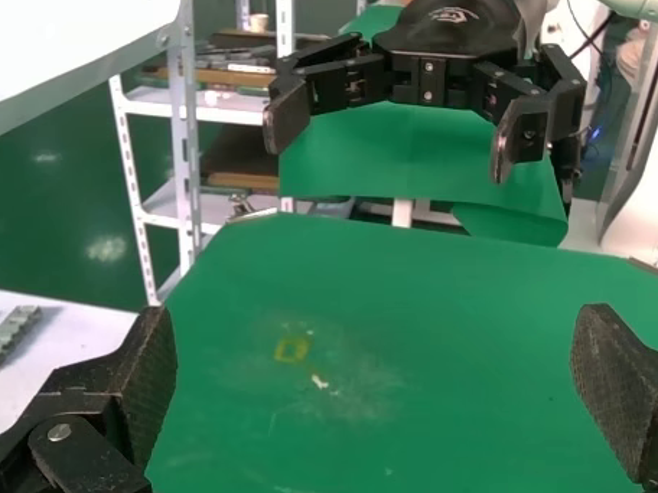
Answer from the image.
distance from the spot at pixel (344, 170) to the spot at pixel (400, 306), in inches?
31.5 inches
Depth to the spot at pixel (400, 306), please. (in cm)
70.4 centimetres
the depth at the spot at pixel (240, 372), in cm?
59.8 centimetres
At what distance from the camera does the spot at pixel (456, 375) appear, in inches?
24.1 inches
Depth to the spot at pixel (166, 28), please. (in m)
0.604 metres
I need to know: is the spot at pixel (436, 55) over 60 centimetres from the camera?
no
